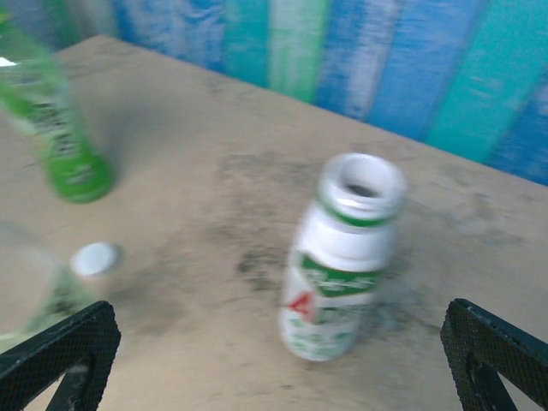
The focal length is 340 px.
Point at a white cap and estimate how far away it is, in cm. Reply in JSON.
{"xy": [96, 259], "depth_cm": 34.9}
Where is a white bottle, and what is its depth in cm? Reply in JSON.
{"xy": [341, 250], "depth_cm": 18.0}
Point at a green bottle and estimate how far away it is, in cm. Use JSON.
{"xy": [35, 89], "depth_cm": 29.9}
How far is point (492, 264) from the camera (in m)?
0.370
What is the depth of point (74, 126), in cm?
34.9
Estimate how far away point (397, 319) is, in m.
0.325
